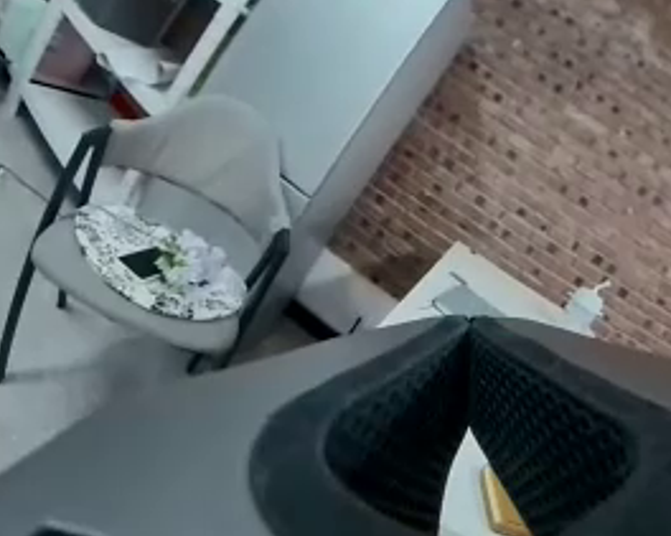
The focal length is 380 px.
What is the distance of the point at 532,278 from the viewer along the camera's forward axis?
1507mm

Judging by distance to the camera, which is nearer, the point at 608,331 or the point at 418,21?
the point at 418,21

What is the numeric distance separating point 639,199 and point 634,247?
0.212 m

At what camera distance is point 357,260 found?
1.765 meters

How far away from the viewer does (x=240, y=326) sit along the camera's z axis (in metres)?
0.954

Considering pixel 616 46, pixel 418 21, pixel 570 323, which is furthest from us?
pixel 616 46

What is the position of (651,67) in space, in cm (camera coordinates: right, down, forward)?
(131.9, -78.2, 109.5)

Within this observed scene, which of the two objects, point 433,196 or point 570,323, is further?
point 433,196

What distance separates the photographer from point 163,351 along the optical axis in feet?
4.476

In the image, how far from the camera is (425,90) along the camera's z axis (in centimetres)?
134.6

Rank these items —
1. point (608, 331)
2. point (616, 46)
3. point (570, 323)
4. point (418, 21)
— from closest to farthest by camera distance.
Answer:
point (418, 21), point (570, 323), point (616, 46), point (608, 331)

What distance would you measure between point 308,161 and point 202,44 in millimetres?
529

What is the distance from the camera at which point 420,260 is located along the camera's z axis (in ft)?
5.455

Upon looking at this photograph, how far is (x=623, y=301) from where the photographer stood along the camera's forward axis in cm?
138.4

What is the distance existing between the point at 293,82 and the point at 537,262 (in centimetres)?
118.7

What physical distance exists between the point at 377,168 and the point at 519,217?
650 mm

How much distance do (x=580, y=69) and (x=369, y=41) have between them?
990 millimetres

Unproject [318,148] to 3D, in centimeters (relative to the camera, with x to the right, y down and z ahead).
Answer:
(-5.6, -32.9, 107.6)

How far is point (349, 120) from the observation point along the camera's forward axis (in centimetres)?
102.8

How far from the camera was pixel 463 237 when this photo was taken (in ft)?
5.164

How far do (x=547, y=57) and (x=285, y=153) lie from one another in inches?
45.73

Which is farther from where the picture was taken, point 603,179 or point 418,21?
point 603,179

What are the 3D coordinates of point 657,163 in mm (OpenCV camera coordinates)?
(1319, -352, 1196)
